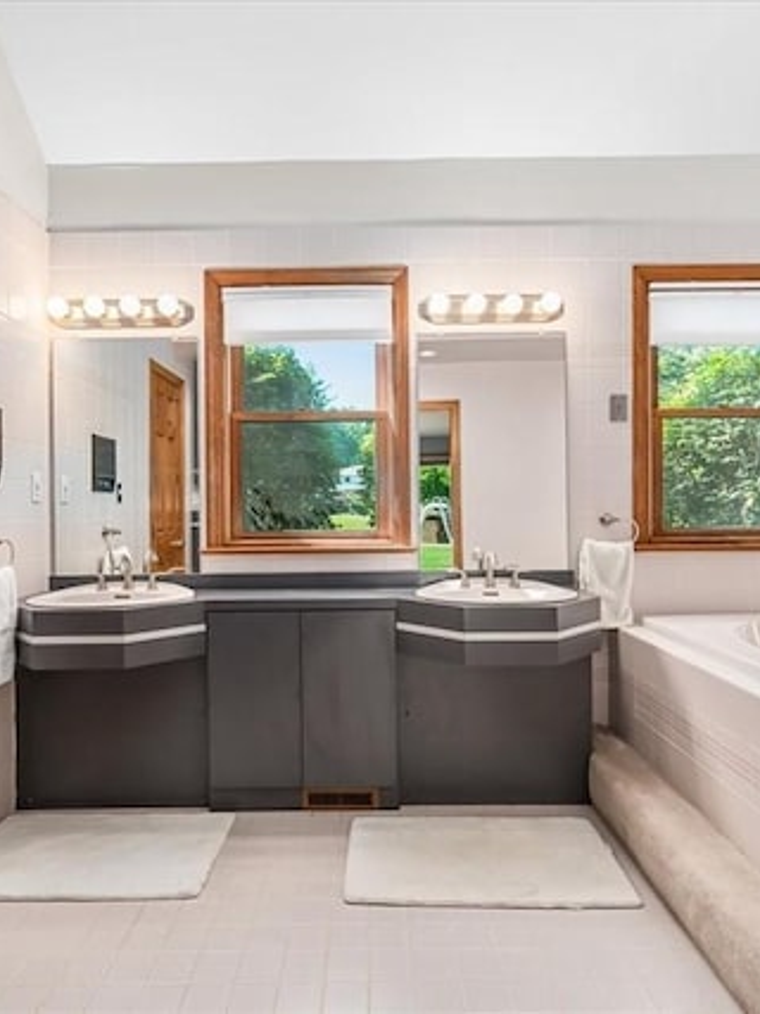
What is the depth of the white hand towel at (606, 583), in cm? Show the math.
Edges: (609, 540), (607, 627)
Actual size ≈ 34.4 cm
Size in pixels = sqrt((609 - 607)^2 + (627 - 540)^2) = 87 px
Focal length ≈ 800 px
Depth = focal length * actual size / size in pixels = 800 * 34.4 / 87 = 316.3 cm
